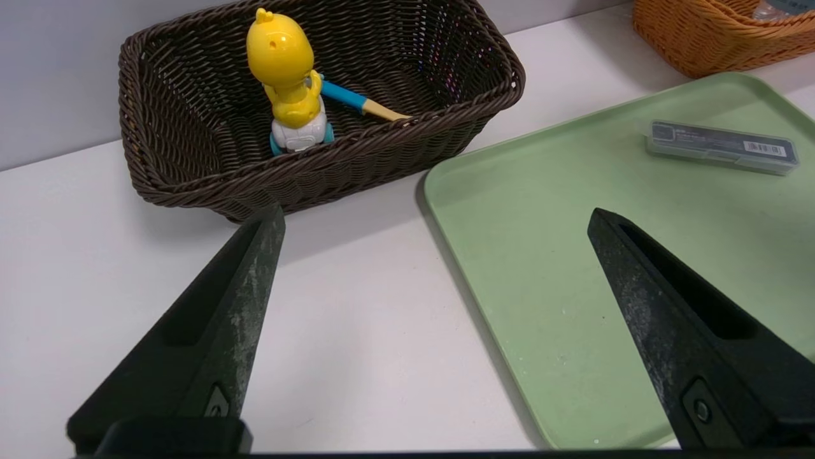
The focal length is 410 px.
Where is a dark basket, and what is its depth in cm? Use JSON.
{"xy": [331, 160], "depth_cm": 28.6}
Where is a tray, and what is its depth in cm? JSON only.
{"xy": [559, 267], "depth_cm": 33.6}
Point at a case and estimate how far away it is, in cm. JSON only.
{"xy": [722, 147], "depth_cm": 37.3}
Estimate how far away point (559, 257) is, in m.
0.341
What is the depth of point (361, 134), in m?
0.290
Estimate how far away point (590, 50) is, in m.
0.480
